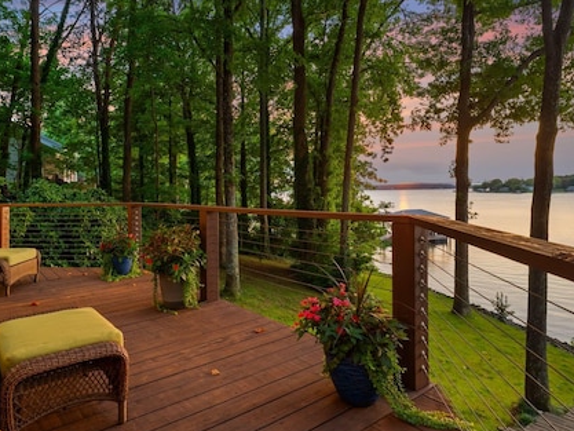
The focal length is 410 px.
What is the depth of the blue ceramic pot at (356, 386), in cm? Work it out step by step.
Edge pixels: (342, 360), (366, 407)
Actual size ~ 28.8 cm
Size in the image = sqrt((366 - 342)**2 + (407 - 360)**2) = 53 px
Distance = focal length * actual size / size in the image = 410 * 28.8 / 53 = 222.8 cm
